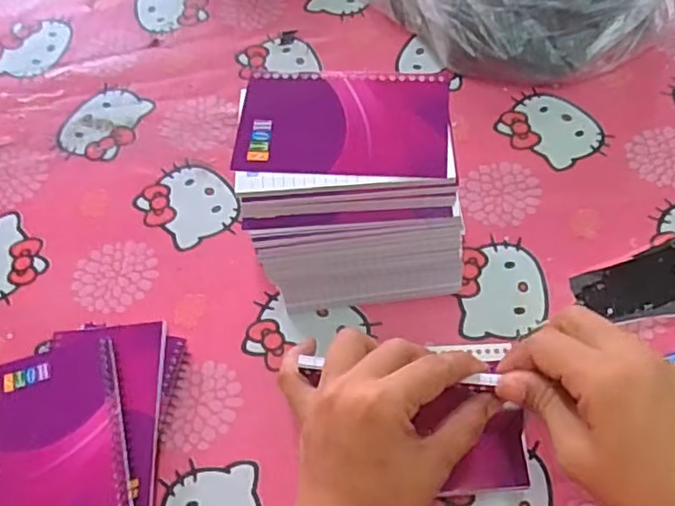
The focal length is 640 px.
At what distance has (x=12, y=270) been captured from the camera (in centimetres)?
53.2

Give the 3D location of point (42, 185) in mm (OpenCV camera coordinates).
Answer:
(-259, -60, 573)

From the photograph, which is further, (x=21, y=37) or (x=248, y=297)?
(x=21, y=37)

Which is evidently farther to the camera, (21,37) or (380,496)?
(21,37)

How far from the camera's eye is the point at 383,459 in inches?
11.25

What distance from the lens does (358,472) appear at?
288mm

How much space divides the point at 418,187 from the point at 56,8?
1.658ft

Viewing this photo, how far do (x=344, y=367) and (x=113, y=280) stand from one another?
26.5 centimetres

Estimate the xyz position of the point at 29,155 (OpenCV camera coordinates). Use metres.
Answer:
(-0.277, -0.088, 0.586)

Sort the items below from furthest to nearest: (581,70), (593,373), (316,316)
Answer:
(581,70) > (316,316) > (593,373)

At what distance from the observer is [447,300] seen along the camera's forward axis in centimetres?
48.1

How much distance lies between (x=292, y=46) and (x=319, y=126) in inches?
10.39

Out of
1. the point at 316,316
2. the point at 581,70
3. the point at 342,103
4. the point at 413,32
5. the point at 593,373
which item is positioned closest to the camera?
the point at 593,373

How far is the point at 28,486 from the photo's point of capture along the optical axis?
1.355 ft

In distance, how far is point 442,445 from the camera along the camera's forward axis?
311mm

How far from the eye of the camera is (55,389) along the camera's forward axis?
451 millimetres

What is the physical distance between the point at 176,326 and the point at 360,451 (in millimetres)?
240

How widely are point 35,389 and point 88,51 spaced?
358mm

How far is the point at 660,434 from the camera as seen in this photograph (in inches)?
10.54

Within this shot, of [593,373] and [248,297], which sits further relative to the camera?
[248,297]

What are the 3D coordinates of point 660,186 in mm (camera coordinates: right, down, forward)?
(265, -55, 511)

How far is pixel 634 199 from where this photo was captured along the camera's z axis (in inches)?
19.99

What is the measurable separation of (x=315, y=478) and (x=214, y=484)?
157 mm
